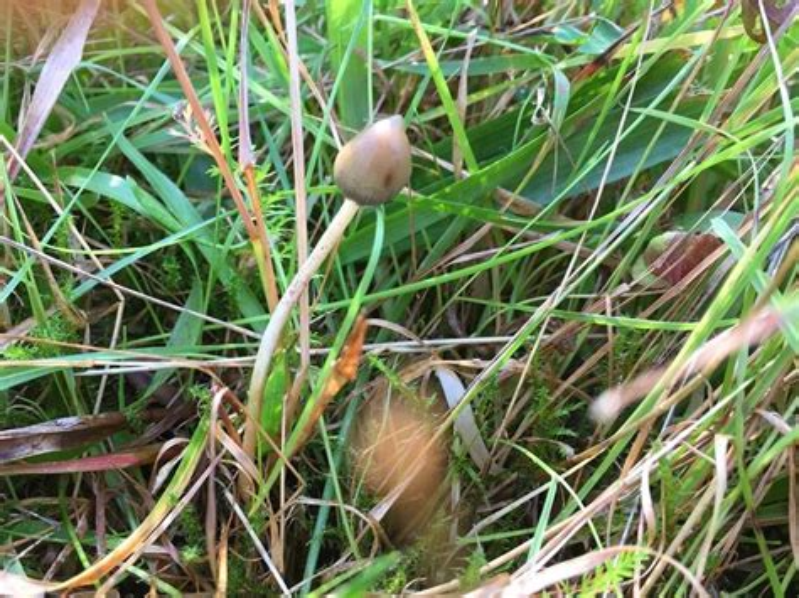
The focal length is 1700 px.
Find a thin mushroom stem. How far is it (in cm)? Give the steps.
Position in the image: (285, 314)
Edges: (245, 452), (346, 199)
Size in the image = √((346 − 245)² + (452 − 199)²) = 272 px
Real size ≈ 4.6 cm
Distance = focal length × real size ÷ size in the image = 1700 × 4.6 ÷ 272 = 28.7 cm
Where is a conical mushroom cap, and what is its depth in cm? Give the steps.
Position in the image: (375, 162)
Edges: (353, 199), (402, 118)
Size in the image = √((402 − 353)² + (199 − 118)²) = 95 px
Real size ≈ 1.5 cm
Distance = focal length × real size ÷ size in the image = 1700 × 1.5 ÷ 95 = 26.8 cm
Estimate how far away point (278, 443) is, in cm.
31.3
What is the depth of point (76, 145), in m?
0.375
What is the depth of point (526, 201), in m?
0.357
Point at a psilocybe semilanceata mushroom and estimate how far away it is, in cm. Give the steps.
Position in the image: (359, 187)
Edges: (245, 450), (400, 117)
Size in the image = √((400 − 245)² + (450 − 117)²) = 367 px
Real size ≈ 5.9 cm
Distance = focal length × real size ÷ size in the image = 1700 × 5.9 ÷ 367 = 27.3 cm
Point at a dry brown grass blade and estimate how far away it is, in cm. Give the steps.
Position in the image: (337, 378)
Edges: (295, 452), (366, 320)
Size in the image = √((366 − 295)² + (452 − 320)²) = 150 px
Real size ≈ 2.4 cm
Distance = focal length × real size ÷ size in the image = 1700 × 2.4 ÷ 150 = 27.2 cm
